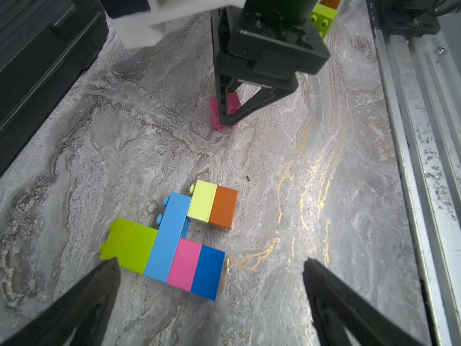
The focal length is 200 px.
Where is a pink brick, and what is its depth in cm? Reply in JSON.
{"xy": [184, 264], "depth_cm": 15.2}
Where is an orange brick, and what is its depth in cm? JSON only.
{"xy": [221, 216], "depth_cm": 16.5}
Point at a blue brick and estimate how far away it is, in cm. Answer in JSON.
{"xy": [174, 217], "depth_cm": 16.6}
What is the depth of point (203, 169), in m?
0.214
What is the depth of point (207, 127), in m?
0.233
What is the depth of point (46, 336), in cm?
5.6
